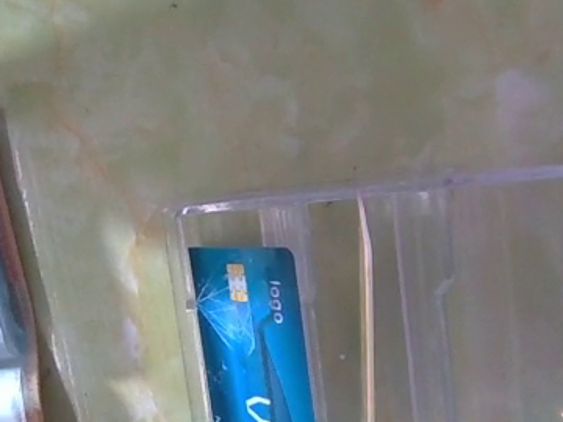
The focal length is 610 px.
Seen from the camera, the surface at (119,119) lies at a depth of 20.6 centimetres.
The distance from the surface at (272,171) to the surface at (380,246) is 4.3 centimetres.
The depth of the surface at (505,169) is 19.0 centimetres.
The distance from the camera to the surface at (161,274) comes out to 20.7 centimetres.
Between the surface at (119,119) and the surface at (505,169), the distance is 12.6 centimetres.
